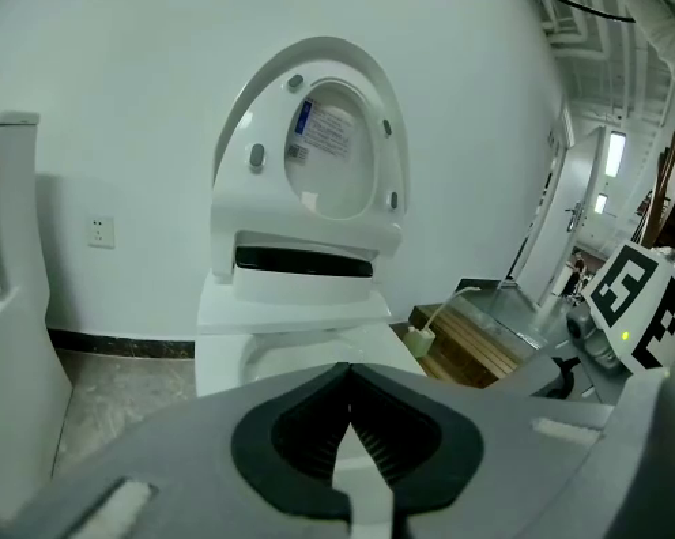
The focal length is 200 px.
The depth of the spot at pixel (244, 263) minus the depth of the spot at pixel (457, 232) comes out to -633 mm.
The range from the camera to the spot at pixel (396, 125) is 421 mm.
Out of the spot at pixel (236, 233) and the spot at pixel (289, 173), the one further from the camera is the spot at pixel (289, 173).
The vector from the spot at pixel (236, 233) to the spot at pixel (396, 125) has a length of 434 mm.
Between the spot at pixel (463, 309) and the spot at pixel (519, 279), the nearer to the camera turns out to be the spot at pixel (463, 309).
